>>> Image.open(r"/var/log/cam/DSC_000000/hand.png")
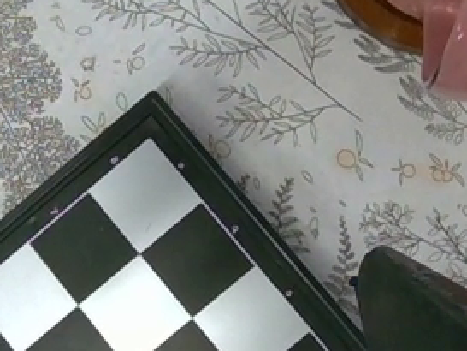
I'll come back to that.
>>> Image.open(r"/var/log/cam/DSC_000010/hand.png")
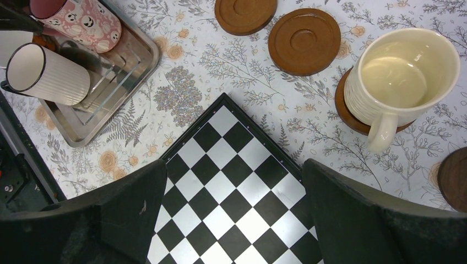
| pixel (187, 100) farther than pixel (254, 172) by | 7.4 centimeters |
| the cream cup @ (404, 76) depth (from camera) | 31.2 centimeters |
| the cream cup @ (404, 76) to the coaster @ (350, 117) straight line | 8.5 centimeters |
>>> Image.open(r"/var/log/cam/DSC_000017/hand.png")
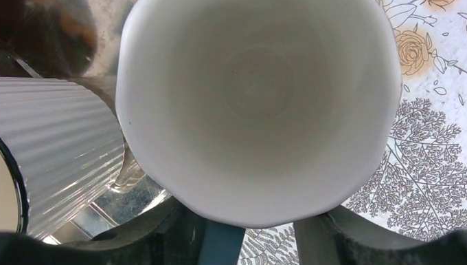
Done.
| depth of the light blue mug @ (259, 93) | 10.1 centimeters |
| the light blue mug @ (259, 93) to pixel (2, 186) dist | 10.3 centimeters |
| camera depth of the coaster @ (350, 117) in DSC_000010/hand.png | 33.1 centimeters |
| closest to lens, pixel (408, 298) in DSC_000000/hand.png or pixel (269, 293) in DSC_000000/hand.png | pixel (408, 298) in DSC_000000/hand.png |
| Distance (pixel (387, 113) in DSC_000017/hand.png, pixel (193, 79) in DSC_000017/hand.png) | 5.8 centimeters |
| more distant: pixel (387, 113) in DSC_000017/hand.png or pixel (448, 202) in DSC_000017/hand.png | pixel (448, 202) in DSC_000017/hand.png |
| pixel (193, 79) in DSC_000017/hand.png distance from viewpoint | 9.5 centimeters |
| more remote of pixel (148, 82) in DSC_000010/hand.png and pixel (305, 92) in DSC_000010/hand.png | pixel (148, 82) in DSC_000010/hand.png |
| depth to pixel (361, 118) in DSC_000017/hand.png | 8.2 centimeters |
